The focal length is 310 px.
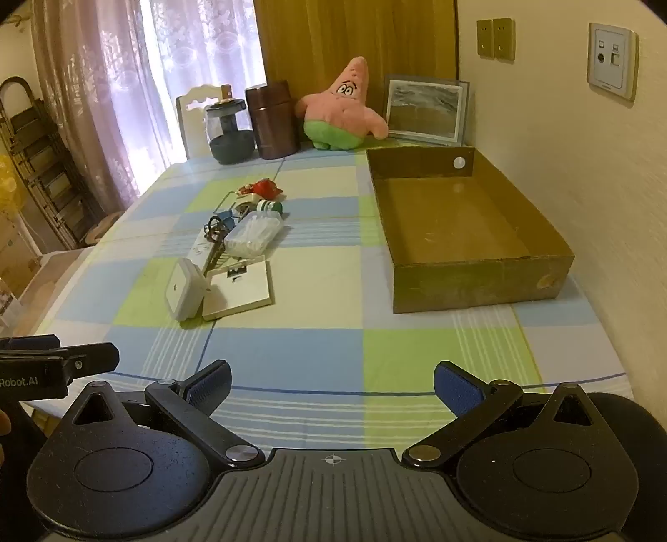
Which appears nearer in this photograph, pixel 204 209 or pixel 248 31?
pixel 204 209

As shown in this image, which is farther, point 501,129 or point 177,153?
point 177,153

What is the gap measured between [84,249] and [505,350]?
1.59 metres

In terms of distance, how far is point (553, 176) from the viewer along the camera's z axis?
0.36 metres

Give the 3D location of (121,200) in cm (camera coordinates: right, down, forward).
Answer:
(-148.7, -61.8, 178.9)

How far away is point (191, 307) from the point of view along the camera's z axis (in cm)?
34.2

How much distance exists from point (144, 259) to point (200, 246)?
0.12m

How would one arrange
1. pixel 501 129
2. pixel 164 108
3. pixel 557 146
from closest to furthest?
pixel 557 146
pixel 501 129
pixel 164 108

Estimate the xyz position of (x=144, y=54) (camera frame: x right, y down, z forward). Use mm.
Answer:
(-1037, -1292, 1123)

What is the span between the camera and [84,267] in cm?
48.5

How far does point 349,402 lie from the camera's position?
26.2 cm

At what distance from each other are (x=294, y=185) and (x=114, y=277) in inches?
15.03

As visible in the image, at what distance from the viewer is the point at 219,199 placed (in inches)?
23.33

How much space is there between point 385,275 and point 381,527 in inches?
13.61

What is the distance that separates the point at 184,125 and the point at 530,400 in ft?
5.69

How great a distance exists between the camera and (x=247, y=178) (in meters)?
0.66

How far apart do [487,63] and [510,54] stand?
0.12 m

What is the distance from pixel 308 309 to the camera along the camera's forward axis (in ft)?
1.14

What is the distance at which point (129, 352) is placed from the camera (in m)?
0.32

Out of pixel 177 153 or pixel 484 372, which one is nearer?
pixel 484 372

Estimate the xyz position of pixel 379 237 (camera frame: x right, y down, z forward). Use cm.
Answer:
(6.8, -7.2, 43.3)

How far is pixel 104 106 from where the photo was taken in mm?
1304

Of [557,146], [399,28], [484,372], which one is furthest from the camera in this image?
[399,28]
